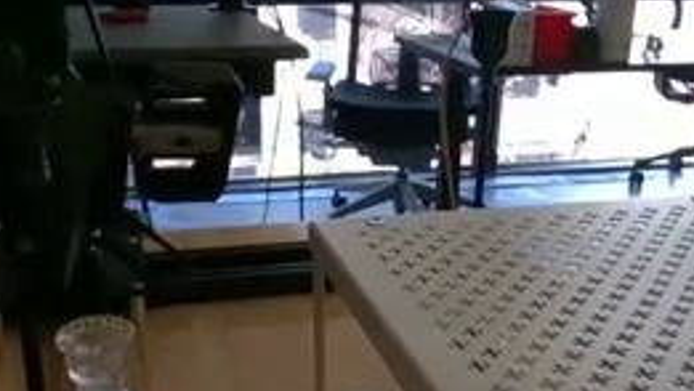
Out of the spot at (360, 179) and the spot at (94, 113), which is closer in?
The spot at (94, 113).
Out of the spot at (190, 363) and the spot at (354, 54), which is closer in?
The spot at (190, 363).
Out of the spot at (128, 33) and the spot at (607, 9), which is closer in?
The spot at (128, 33).
